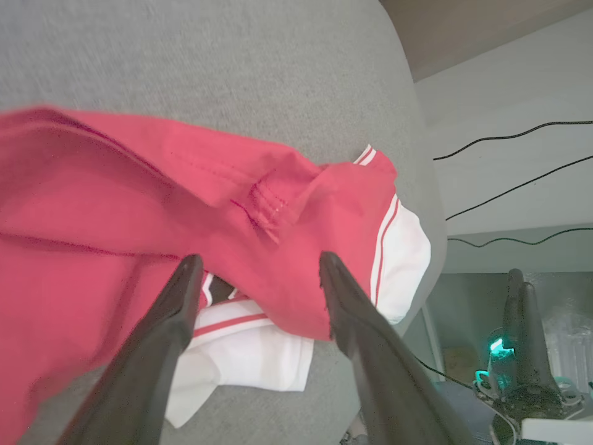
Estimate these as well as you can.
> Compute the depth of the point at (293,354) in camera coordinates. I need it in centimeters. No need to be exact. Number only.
21
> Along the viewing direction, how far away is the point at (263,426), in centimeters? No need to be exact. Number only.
20
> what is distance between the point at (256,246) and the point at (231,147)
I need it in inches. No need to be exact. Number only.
2
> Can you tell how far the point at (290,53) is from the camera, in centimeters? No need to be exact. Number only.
27
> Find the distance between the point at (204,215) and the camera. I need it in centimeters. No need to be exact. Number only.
13
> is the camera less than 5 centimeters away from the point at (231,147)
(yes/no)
no
